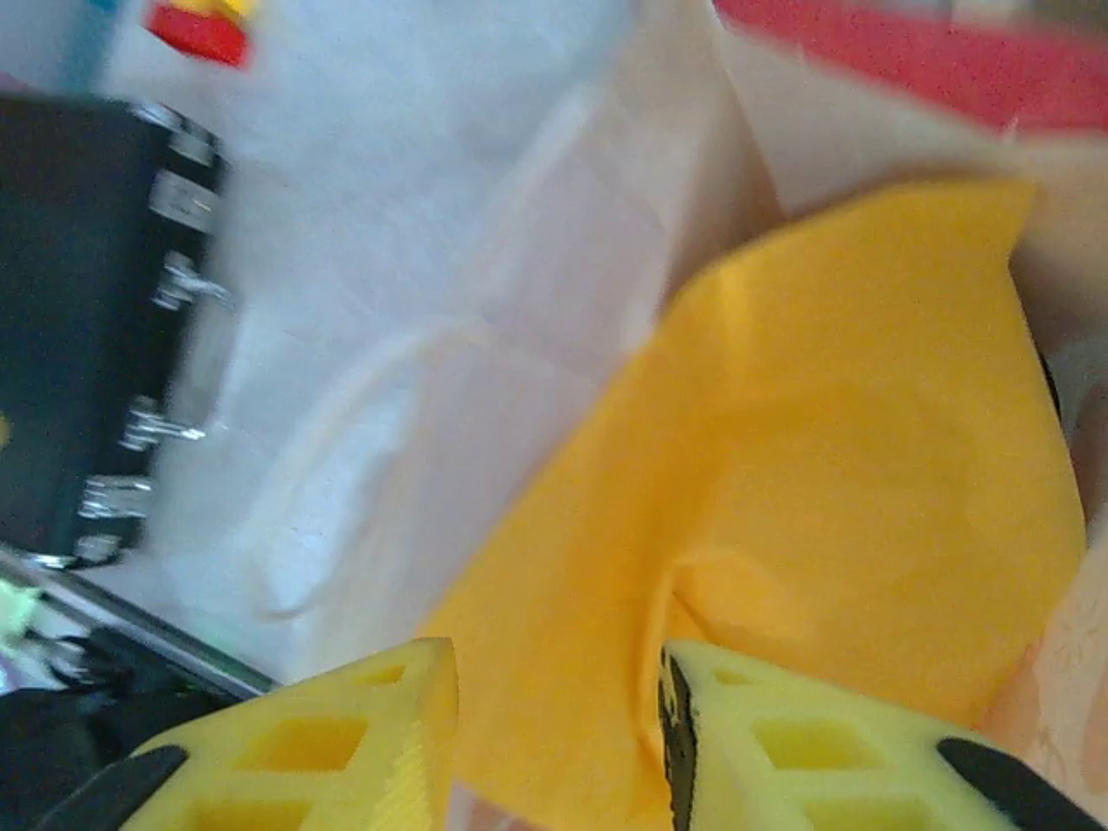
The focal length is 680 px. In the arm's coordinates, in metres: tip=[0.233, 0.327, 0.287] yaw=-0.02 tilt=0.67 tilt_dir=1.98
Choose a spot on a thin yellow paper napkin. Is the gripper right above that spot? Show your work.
Thin yellow paper napkin: at (821, 483)
Where the gripper would land: (667, 593)
Gap right in the picture ≈ 0.041 m
Gap up in the picture ≈ 0.029 m
Picture right, in the arm's axes = (cos(yaw), sin(yaw)) = (cos(-0.02), sin(-0.02)) = (1.000, -0.020)
Picture up, in the arm's axes = (-sin(yaw), cos(yaw)) = (0.020, 1.000)
Move = gap right × picture right + gap up × picture up = 0.041 × (1.000, -0.020) + 0.029 × (0.020, 1.000) = (0.042, 0.028) m
Goal = tip + move = (0.233, 0.327) + (0.042, 0.028) = (0.275, 0.355) m
Distance to move = √(0.042² + 0.028²) = 0.050 m
Lined up (within 0.02 m)? 0.050 ≥ 0.02, so no
